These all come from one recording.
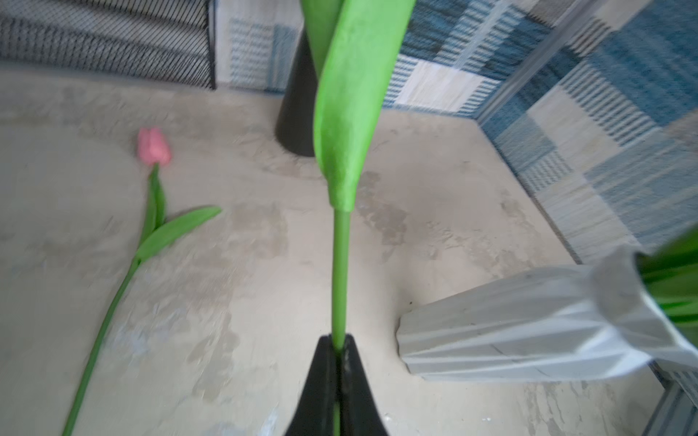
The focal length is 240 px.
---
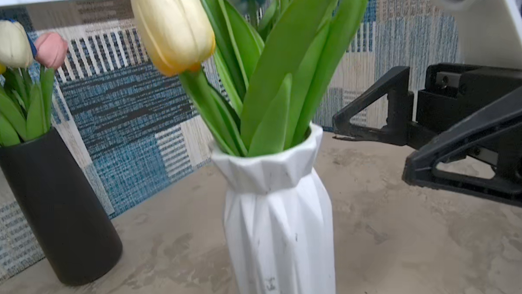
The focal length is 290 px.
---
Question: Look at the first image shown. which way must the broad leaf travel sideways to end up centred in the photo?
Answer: right

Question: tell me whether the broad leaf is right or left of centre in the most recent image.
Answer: right

